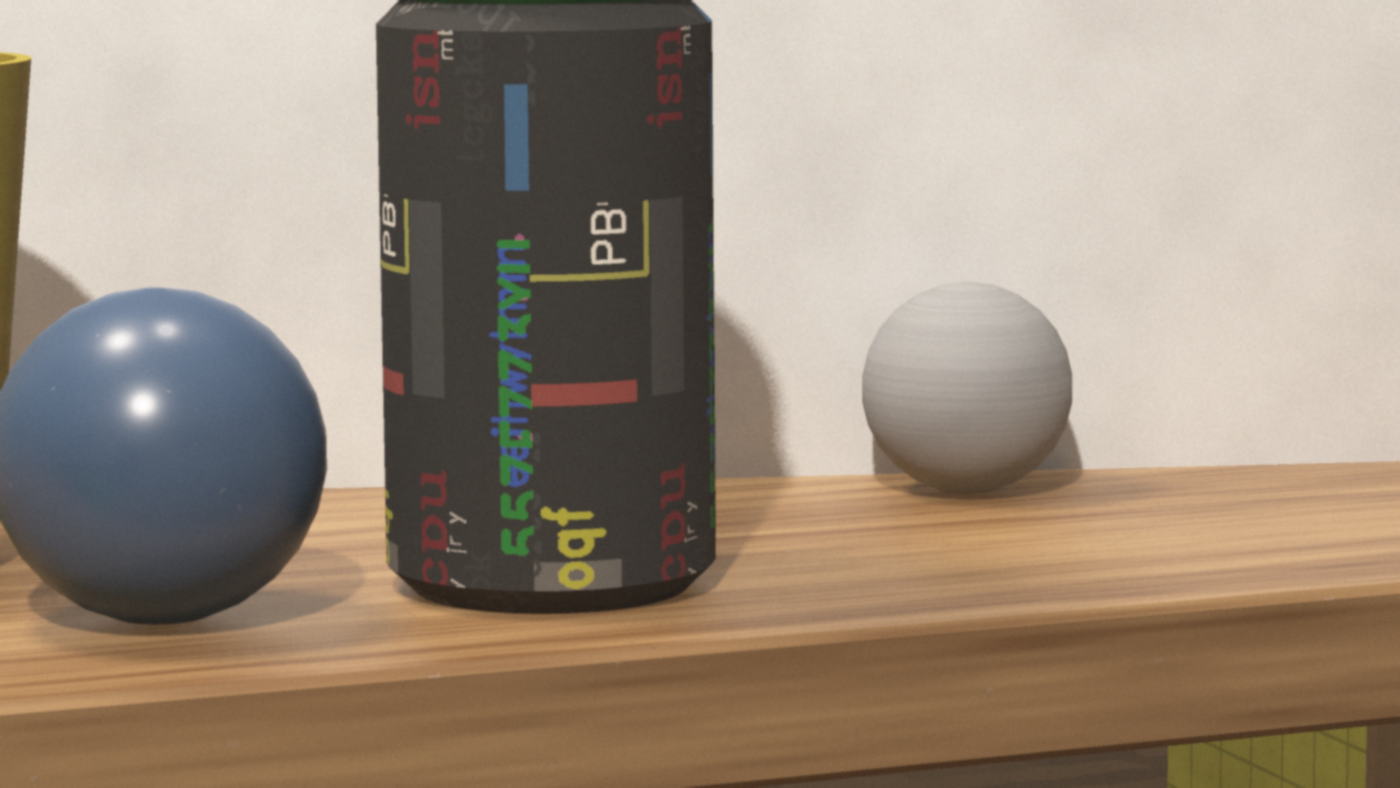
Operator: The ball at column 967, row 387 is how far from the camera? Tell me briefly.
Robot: The camera is 881 millimeters from the ball at column 967, row 387.
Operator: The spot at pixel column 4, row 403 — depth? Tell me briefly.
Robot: It's 751 millimeters away.
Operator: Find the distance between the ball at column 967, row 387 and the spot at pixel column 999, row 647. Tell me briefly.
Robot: I'd say 123 millimeters.
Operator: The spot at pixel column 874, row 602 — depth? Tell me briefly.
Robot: Looks like 784 millimeters.
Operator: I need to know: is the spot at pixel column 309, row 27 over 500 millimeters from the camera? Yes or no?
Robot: Yes.
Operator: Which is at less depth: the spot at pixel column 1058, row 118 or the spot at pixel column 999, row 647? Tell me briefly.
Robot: Going with the spot at pixel column 999, row 647.
